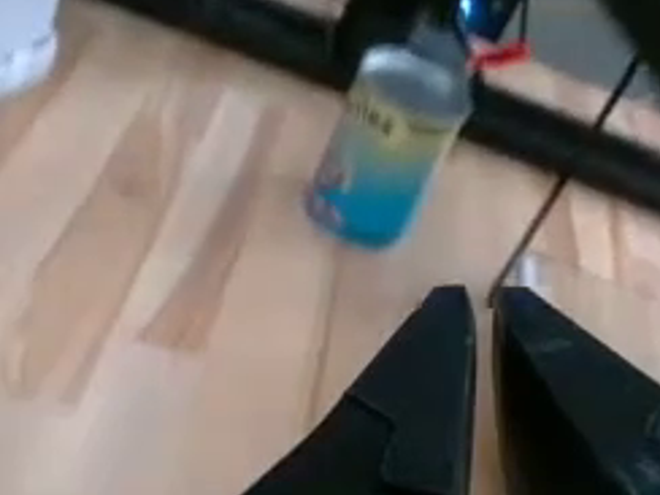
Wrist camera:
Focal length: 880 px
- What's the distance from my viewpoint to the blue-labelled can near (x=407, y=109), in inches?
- 18.6 in.
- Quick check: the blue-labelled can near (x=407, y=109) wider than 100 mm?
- No.
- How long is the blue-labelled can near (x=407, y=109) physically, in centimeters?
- 11.6 cm.
